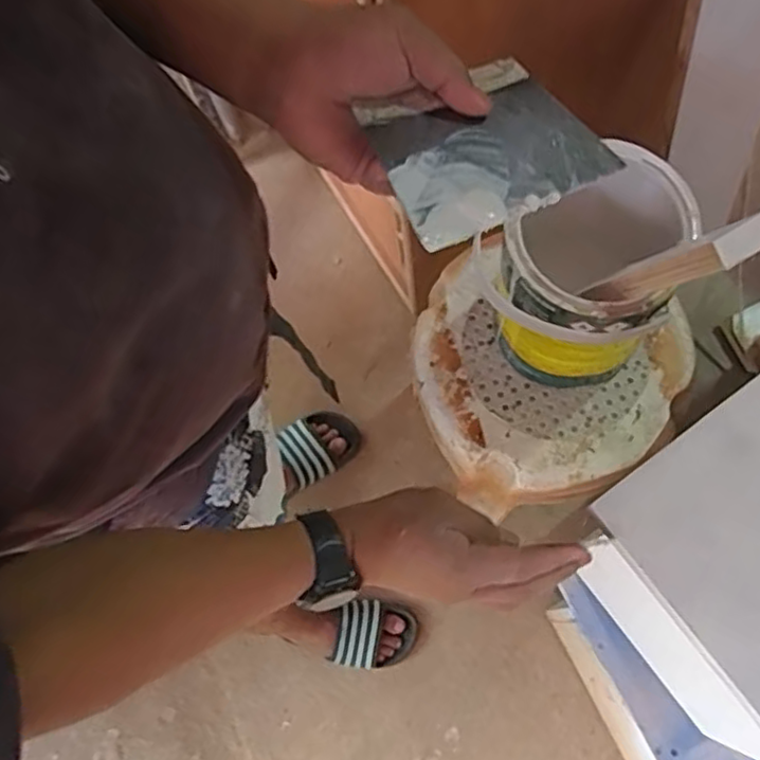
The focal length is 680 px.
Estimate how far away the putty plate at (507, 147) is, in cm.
36.6
